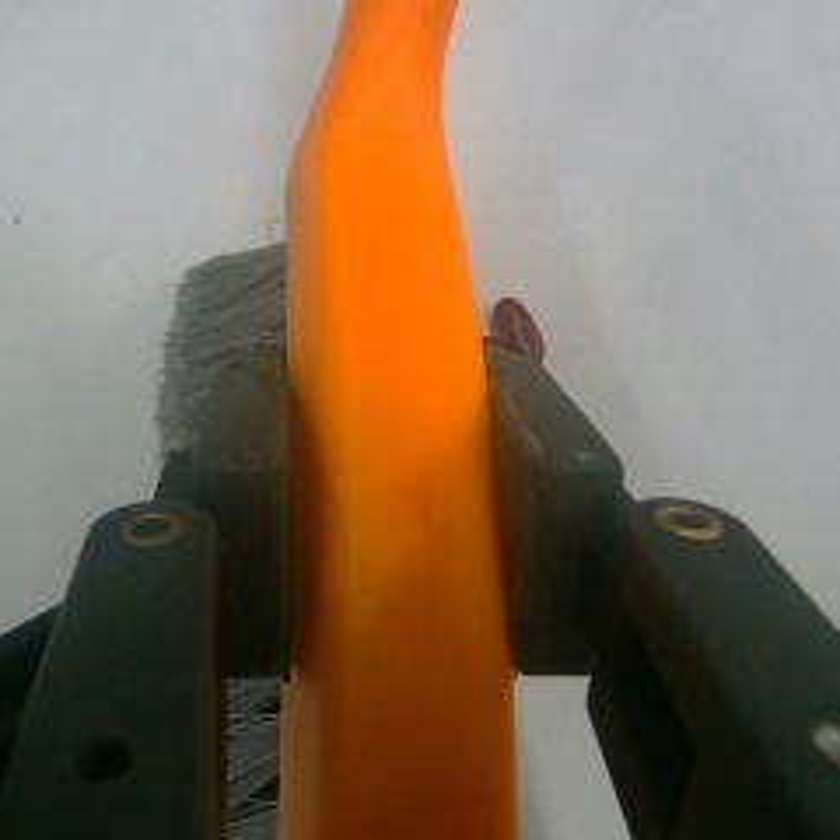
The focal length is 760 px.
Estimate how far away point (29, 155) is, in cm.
17.7
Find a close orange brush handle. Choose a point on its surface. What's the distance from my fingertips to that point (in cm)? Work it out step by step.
Where the fingertips would meet: pixel (377, 464), depth ≈ 11.2 cm
Close orange brush handle: pixel (397, 701), depth ≈ 7.7 cm
Ahead = object depth - fingertip depth = 7.7 - 11.2 = -3.5 cm
Right of the fingertips ≈ -0.1 cm
Down from the fingertips ≈ 2.2 cm
Total distance = √(ahead² + right² + down²) = √((-3.5)² + (-0.1)² + 2.2²) = 4.1 cm
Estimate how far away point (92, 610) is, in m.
0.062
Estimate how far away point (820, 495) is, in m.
0.140
